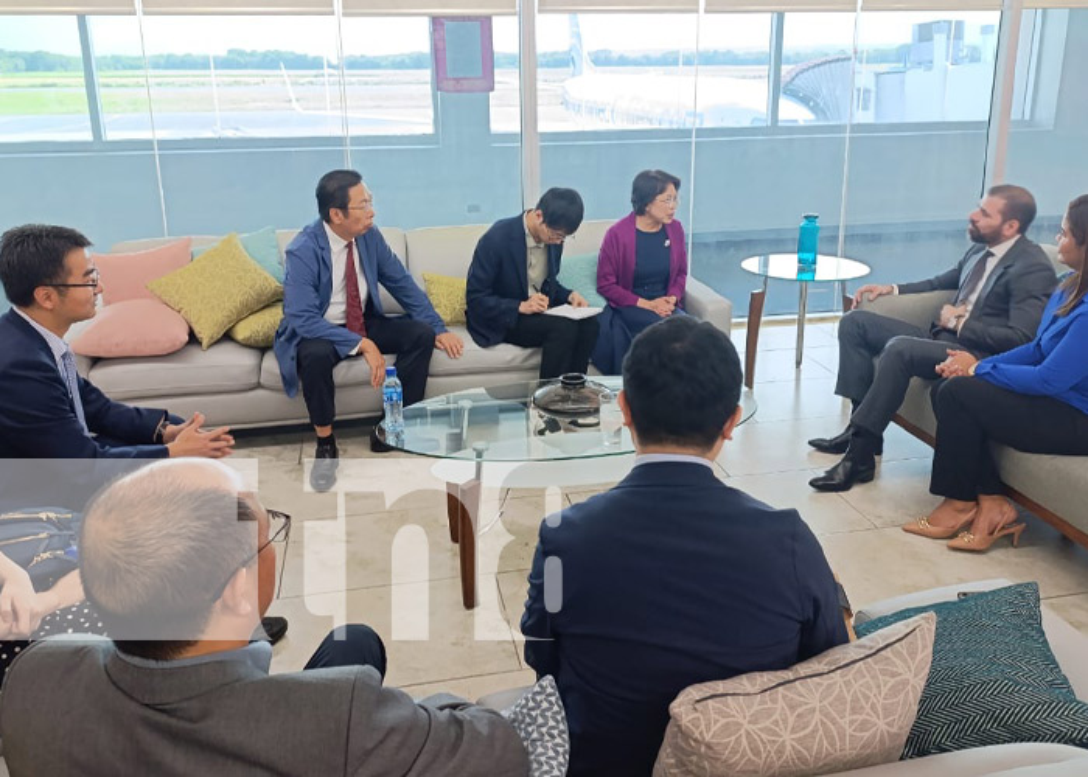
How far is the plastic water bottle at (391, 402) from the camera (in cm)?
409.8
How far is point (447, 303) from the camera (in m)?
4.70
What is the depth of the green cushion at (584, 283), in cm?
486.7
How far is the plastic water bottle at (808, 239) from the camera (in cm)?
518.8
